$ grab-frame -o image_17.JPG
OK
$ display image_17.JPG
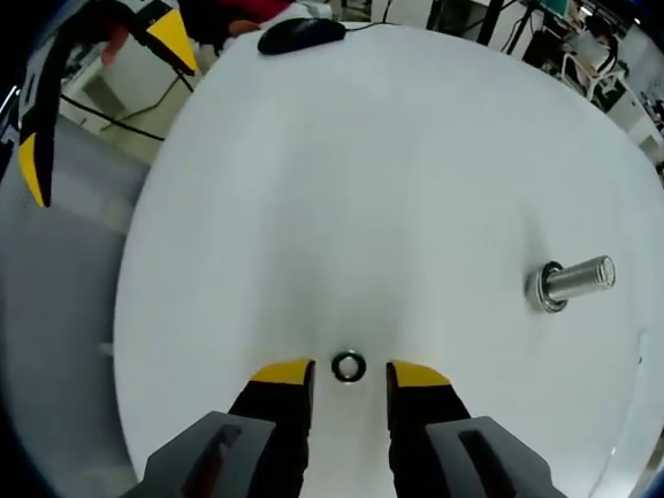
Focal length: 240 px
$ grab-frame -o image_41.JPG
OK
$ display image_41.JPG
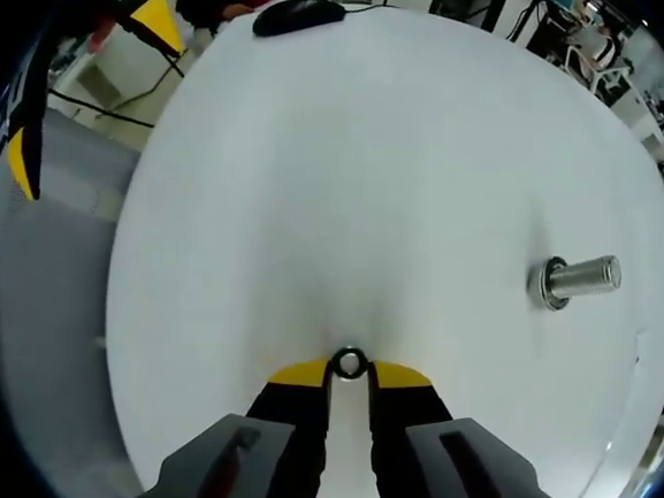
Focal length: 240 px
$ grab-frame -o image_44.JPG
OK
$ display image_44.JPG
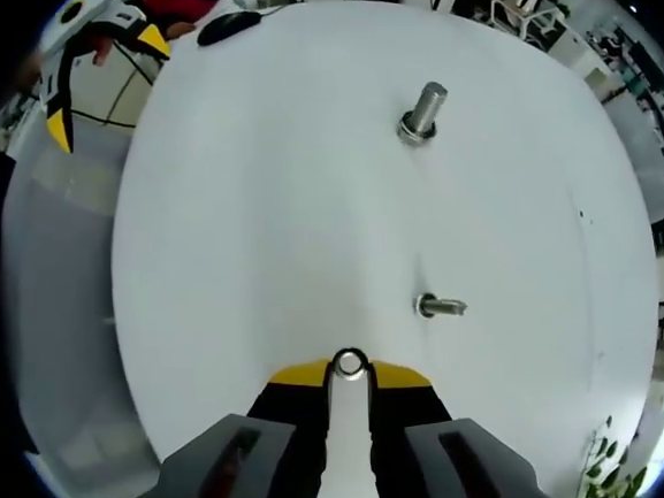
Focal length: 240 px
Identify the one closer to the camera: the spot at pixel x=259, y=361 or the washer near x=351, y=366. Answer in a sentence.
Comparing the spot at pixel x=259, y=361 with the washer near x=351, y=366, the nearer to the camera is the washer near x=351, y=366.
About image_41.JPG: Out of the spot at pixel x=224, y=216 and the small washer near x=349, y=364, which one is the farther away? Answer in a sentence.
Out of the spot at pixel x=224, y=216 and the small washer near x=349, y=364, the one further from the camera is the spot at pixel x=224, y=216.
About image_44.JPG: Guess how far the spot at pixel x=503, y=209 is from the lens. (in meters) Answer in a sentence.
From the lens, the spot at pixel x=503, y=209 is about 0.194 m away.
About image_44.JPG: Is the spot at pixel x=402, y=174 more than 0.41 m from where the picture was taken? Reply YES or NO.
NO.
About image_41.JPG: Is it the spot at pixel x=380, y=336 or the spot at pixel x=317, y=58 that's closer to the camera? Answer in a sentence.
Looking at the spot at pixel x=380, y=336 and the spot at pixel x=317, y=58, what sits nearer the lens is the spot at pixel x=380, y=336.
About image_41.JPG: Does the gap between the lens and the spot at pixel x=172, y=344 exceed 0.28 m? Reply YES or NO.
NO.
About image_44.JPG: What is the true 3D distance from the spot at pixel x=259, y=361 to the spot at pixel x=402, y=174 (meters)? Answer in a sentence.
The distance from the spot at pixel x=259, y=361 to the spot at pixel x=402, y=174 is 0.194 m.
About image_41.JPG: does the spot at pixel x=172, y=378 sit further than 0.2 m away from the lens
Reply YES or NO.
NO.
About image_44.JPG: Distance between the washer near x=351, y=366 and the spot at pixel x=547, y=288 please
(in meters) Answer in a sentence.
The direct distance between the washer near x=351, y=366 and the spot at pixel x=547, y=288 works out to 0.222 m.
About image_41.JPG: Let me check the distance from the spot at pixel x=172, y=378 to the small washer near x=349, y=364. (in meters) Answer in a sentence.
Between the spot at pixel x=172, y=378 and the small washer near x=349, y=364, the distance is 0.118 m.
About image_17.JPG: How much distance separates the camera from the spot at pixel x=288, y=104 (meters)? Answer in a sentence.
Measured from the camera, the spot at pixel x=288, y=104 is 0.182 m away.
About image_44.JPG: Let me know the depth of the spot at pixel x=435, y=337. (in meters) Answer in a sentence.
The camera sees the spot at pixel x=435, y=337 at a depth of 0.173 m.
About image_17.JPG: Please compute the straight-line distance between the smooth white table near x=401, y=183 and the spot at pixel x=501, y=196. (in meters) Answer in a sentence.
The distance from the smooth white table near x=401, y=183 to the spot at pixel x=501, y=196 is 0.079 m.
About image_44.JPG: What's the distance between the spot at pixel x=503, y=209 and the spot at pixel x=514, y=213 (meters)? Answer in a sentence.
In the real scene, the spot at pixel x=503, y=209 and the spot at pixel x=514, y=213 are separated by 0.017 m, point to point.
